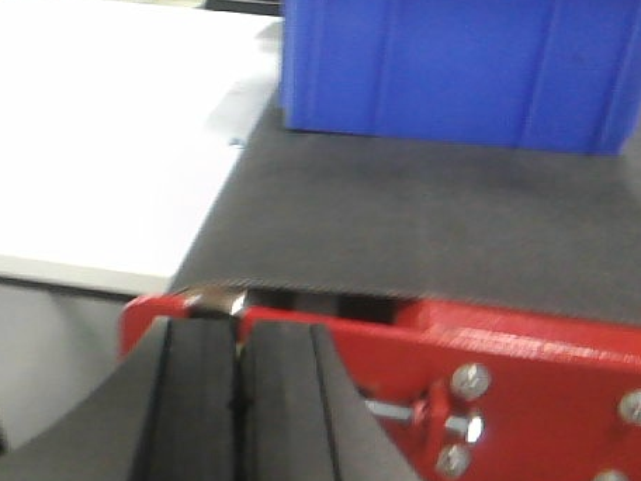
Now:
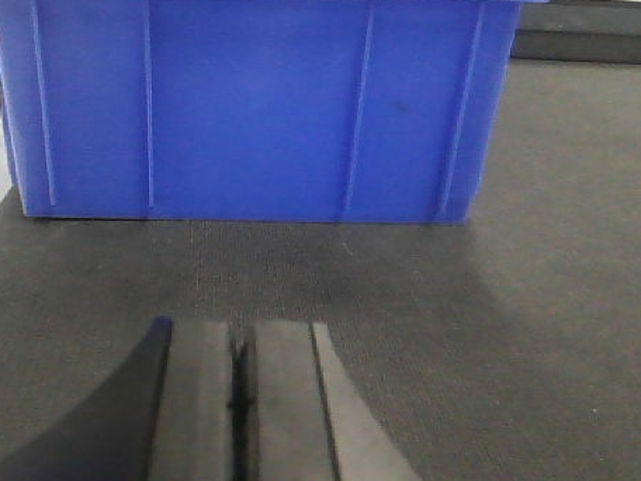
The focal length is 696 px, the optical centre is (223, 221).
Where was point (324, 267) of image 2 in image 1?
[507, 170]
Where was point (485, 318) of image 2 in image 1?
[630, 206]
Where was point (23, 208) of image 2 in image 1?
[284, 123]
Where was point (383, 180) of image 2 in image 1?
[557, 117]
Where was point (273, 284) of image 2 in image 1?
[470, 175]
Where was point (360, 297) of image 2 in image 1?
[535, 187]
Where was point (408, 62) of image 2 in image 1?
[586, 26]
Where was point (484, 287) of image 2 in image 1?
[631, 191]
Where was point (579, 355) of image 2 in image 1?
out of view
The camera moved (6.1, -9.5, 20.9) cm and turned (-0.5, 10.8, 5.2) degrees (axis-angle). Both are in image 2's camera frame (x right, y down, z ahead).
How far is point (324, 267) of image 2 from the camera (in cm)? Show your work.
Match in image 1: (507, 170)
Lens distortion: small
With the camera's turn undone = (507, 170) rotated by (0.5, -10.8, -5.2) degrees = (358, 148)
Disparity in y = 148 - 267 = -119 px
Pixels from centre = 148 - 221 = -73 px
Depth = (focal length × move down - pixels from centre × move ahead) / disparity = (696 × (-9.5) - (-73) × 20.9) / (-119) = (-6612 - (-1525.7)) / (-119) = -5086.3 / (-119) = 42.7 cm
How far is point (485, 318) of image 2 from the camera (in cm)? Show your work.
Match in image 1: (630, 206)
Lens distortion: small
With the camera's turn undone = (630, 206) rotated by (0.5, -10.8, -5.2) degrees = (467, 173)
Disparity in y = 173 - 318 = -145 px
Pixels from centre = 173 - 221 = -48 px
Depth = (focal length × move down - pixels from centre × move ahead) / disparity = (696 × (-9.5) - (-48) × 20.9) / (-145) = (-6612 - (-1003.2)) / (-145) = -5608.8 / (-145) = 38.7 cm
